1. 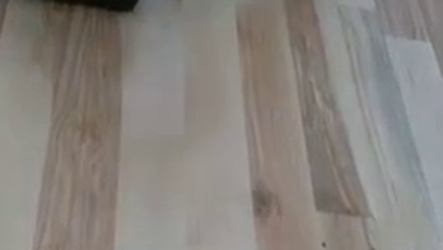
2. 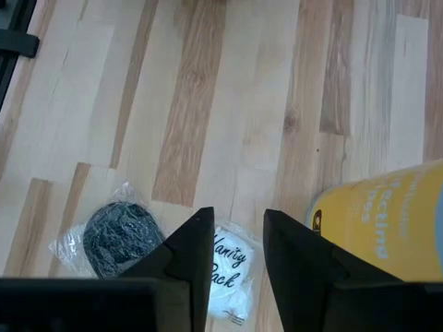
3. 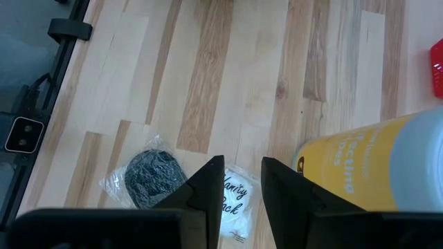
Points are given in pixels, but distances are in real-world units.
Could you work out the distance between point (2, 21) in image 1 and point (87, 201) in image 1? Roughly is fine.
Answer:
16 cm
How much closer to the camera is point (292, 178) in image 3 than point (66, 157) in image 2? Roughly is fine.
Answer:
24 cm
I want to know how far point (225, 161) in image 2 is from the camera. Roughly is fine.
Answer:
34 cm
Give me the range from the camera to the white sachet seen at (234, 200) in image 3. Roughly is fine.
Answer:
29 cm
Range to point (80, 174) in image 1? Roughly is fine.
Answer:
33 cm
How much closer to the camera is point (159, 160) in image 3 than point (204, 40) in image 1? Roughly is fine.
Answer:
13 cm
